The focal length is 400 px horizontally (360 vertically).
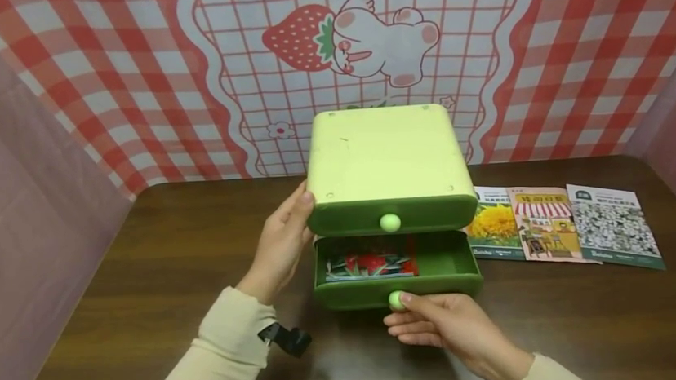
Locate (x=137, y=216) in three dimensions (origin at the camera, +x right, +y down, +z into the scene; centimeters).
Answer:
(-37.8, 5.5, 76.1)

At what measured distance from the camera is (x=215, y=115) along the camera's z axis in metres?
0.669

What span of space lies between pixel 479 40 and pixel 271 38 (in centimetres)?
29.8

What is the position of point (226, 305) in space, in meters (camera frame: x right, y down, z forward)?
(-0.115, 0.131, 0.415)

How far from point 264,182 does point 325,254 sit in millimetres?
314

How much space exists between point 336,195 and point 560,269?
388 mm

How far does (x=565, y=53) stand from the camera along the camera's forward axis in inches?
22.92

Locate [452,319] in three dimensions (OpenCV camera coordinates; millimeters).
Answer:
(119, 149, 412)

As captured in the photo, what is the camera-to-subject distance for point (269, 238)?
448 millimetres

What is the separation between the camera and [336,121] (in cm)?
54.5

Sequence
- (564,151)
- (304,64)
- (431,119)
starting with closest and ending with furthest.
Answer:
(431,119), (304,64), (564,151)

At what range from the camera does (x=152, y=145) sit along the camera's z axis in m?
0.741

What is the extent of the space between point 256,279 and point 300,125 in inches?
13.77

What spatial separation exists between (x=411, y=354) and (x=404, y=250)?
14.9cm

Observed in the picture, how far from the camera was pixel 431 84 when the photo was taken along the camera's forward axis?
0.633 m

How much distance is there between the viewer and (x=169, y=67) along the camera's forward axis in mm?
586

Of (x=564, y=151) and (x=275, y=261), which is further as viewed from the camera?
(x=564, y=151)

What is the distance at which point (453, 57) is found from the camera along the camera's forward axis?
589mm

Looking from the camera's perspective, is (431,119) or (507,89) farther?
(507,89)

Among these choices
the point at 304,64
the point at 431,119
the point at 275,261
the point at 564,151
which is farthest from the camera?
the point at 564,151

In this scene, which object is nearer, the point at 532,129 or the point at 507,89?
the point at 507,89

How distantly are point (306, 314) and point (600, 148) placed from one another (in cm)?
64.1

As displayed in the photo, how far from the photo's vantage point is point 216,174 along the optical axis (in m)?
0.808
